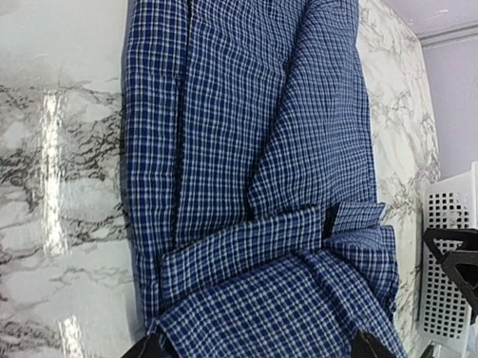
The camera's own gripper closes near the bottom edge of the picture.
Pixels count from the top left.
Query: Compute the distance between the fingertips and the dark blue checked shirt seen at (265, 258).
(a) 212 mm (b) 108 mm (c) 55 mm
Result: (b) 108 mm
